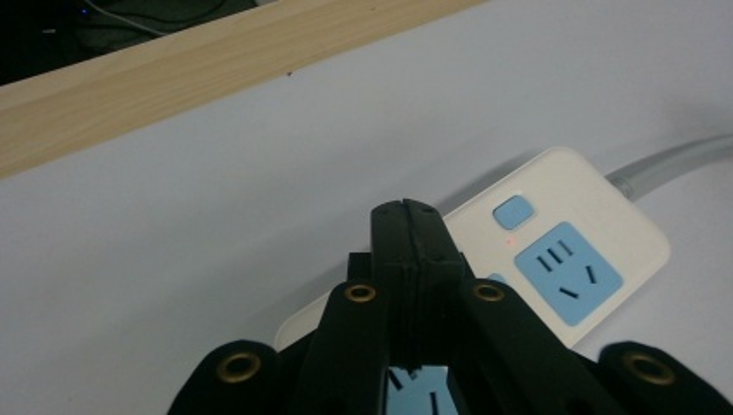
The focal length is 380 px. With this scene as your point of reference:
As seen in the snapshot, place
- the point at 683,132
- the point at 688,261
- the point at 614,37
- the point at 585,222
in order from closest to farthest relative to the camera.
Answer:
the point at 585,222 → the point at 688,261 → the point at 683,132 → the point at 614,37

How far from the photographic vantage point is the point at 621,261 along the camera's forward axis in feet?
0.520

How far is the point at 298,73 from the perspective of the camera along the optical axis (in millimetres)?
236

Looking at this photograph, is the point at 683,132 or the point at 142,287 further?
the point at 683,132

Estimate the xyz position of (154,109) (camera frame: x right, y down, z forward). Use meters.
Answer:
(-0.140, -0.065, 0.246)

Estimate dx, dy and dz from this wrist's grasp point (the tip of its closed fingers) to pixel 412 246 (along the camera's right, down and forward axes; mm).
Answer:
(1, 1, -27)

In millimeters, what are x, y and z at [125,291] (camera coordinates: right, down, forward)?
(-115, 40, 178)

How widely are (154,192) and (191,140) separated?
0.036 meters

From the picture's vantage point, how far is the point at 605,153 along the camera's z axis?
0.717ft

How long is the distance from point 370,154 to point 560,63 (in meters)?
0.147

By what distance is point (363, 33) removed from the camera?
11.07 inches

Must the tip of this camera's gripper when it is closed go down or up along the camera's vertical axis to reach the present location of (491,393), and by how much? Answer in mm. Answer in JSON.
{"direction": "down", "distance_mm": 22}

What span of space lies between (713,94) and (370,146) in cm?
22.5

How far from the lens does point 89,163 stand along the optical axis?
0.205 meters

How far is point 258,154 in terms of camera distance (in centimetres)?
21.1

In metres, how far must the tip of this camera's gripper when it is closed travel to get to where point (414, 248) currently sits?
0.028

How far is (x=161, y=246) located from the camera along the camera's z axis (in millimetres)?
187

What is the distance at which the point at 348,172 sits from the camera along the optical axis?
20.8 centimetres

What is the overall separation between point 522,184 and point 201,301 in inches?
6.31

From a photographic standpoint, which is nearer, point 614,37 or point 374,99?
point 374,99

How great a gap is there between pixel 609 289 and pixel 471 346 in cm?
11.8

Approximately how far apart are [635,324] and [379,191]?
0.139m

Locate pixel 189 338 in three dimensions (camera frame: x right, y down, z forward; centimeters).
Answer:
(-8.1, 5.9, 17.0)

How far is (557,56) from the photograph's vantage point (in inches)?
9.87

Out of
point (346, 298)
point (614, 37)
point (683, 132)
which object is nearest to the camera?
point (346, 298)

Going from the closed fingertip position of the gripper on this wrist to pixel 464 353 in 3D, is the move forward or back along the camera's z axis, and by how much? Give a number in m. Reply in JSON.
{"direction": "back", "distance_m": 0.042}

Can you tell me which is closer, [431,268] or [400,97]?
[431,268]
